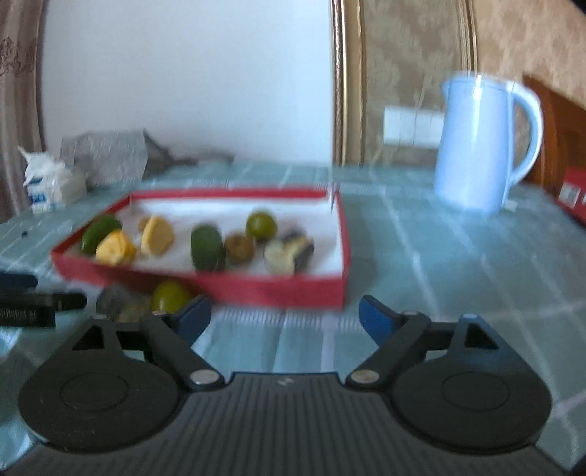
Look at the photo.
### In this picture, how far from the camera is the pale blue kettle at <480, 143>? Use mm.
351 mm

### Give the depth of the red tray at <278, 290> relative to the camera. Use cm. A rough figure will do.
20 cm

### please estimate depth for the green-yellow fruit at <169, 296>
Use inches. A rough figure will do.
7 in

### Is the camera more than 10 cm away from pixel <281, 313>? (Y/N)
Y

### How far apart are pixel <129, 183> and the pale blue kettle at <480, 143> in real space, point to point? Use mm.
704 mm

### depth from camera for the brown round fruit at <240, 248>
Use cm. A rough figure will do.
26 cm

